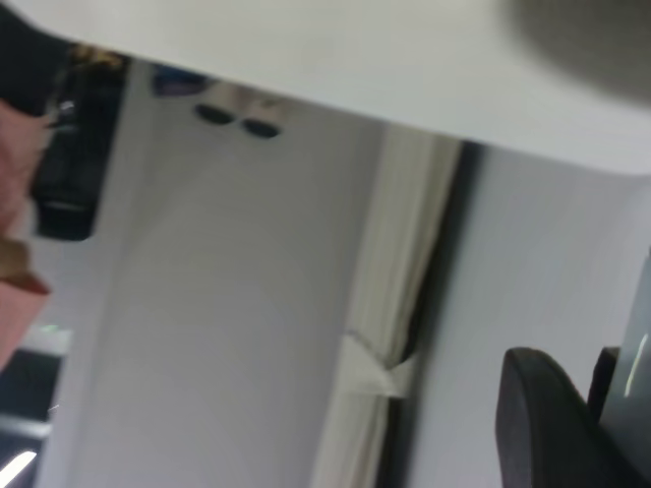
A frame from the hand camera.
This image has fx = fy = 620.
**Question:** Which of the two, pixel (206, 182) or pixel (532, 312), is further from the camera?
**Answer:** Pixel (206, 182)

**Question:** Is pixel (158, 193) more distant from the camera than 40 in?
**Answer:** Yes

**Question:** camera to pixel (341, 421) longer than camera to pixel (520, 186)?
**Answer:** Yes

